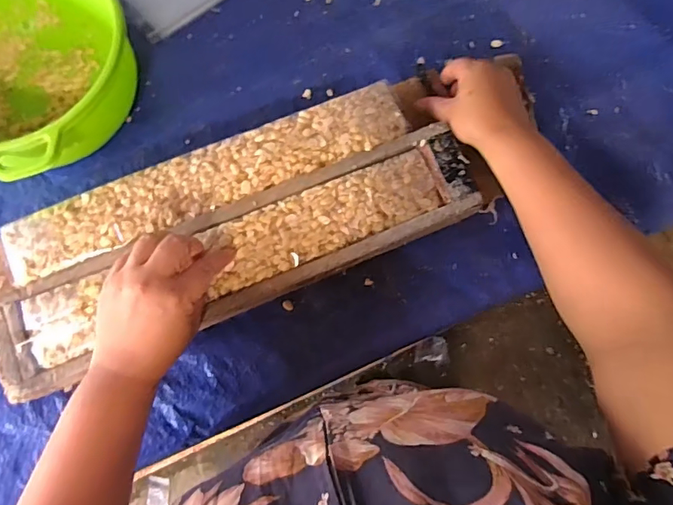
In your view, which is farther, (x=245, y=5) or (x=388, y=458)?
(x=245, y=5)

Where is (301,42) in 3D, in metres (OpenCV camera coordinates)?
(-0.039, -0.231, 0.534)

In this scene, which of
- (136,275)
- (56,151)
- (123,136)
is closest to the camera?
(136,275)

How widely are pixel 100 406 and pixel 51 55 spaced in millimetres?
400

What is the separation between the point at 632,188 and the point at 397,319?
27.3 centimetres

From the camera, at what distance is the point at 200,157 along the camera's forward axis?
17.71 inches

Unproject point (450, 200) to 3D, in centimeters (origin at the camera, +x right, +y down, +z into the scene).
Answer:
(10.4, -4.8, 43.7)

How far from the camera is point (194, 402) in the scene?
1.428 feet

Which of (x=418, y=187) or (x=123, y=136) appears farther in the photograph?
(x=123, y=136)

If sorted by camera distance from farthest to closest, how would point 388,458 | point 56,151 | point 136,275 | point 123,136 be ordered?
point 123,136
point 56,151
point 136,275
point 388,458

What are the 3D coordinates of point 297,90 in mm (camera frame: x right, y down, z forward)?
(-42, -173, 519)

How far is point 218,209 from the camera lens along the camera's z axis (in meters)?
0.44

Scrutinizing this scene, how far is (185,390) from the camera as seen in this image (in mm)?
438

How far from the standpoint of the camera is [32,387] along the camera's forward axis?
402 mm

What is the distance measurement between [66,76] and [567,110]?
1.746 feet

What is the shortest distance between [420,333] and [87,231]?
1.018ft

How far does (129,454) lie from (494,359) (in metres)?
1.06

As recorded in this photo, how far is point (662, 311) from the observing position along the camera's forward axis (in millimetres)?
303

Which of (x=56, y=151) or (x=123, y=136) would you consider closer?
(x=56, y=151)

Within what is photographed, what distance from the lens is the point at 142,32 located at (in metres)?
0.53

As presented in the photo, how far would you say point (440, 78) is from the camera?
49.8cm

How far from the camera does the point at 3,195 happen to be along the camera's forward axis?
1.630 ft

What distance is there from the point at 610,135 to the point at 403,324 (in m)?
0.29
